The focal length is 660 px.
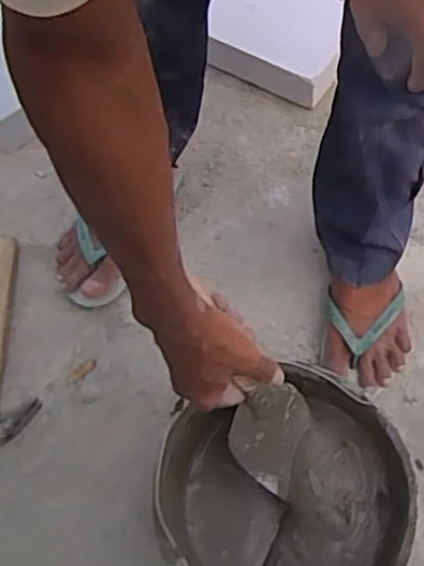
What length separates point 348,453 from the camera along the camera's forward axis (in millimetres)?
688

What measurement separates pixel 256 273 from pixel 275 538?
1.173 feet

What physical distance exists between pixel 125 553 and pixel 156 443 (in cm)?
12.3

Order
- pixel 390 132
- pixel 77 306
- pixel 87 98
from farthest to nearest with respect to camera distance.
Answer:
pixel 77 306 > pixel 390 132 > pixel 87 98

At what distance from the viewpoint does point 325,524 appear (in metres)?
0.673

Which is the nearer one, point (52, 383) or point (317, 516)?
point (317, 516)

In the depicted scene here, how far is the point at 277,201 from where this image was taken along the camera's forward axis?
0.989 m

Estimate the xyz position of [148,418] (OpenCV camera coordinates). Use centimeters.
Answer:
(-7.5, 16.4, 87.0)

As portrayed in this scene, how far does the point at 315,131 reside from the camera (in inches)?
41.30

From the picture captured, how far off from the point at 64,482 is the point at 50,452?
3.9 cm

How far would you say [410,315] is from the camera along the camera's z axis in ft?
2.900

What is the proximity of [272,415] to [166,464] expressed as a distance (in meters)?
0.111

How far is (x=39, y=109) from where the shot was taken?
0.395 metres

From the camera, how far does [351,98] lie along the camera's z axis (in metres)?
0.640

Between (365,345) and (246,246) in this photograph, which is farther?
(246,246)

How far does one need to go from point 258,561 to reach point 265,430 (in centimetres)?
12.7

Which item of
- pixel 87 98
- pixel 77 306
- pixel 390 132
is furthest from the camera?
pixel 77 306

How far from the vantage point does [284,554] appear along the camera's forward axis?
679 millimetres

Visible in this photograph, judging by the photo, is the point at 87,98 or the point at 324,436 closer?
the point at 87,98

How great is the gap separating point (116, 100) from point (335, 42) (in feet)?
2.367

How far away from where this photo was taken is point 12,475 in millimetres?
847

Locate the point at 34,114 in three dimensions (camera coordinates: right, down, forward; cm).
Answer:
(-10.5, -10.3, 39.8)

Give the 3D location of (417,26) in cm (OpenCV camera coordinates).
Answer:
(16.1, -20.1, 47.9)
